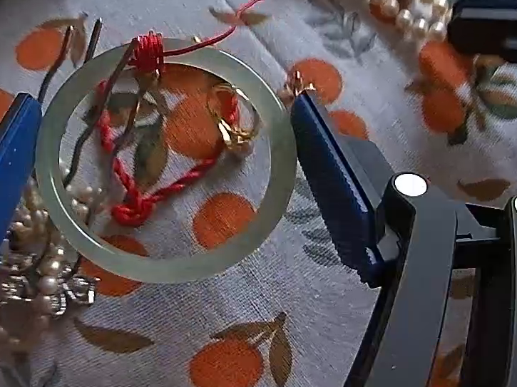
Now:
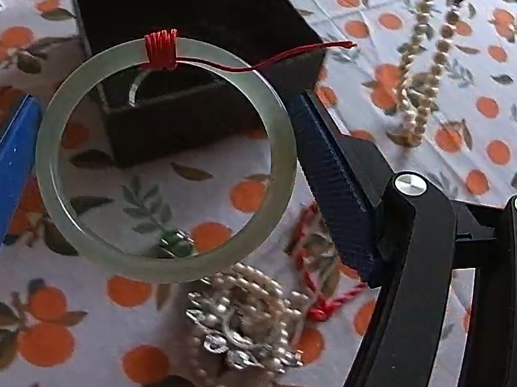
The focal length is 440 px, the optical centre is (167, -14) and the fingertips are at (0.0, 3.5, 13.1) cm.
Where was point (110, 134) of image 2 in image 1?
out of view
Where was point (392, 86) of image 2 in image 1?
out of view
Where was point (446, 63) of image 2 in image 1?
out of view
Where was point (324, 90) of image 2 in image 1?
out of view
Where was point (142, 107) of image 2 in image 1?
out of view
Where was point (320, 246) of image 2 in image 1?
[133, 109]
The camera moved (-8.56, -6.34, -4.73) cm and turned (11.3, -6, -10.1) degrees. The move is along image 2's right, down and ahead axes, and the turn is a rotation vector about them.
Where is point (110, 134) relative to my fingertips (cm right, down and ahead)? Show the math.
Same point in image 1: out of view, so can't triangulate
Depth: about 21.0 cm
Right of the camera: about -2.8 cm
Down from the camera: about 7.4 cm
Offset = (right, down, depth) - fingertips = (-2.8, 7.4, 21.0) - (0.0, 3.5, 13.1) = (-2.8, 3.9, 7.9) cm
If I closed now, would that point be between the fingertips? no
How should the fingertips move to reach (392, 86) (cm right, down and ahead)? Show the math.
Same point in image 1: out of view, so can't triangulate
Depth: about 27.3 cm
Right of the camera: about 15.7 cm
Down from the camera: about 7.0 cm
Offset = (right, down, depth) - fingertips = (15.7, 7.0, 27.3) - (0.0, 3.5, 13.1) = (15.7, 3.5, 14.2) cm
If I closed now, would that point be between the fingertips? no
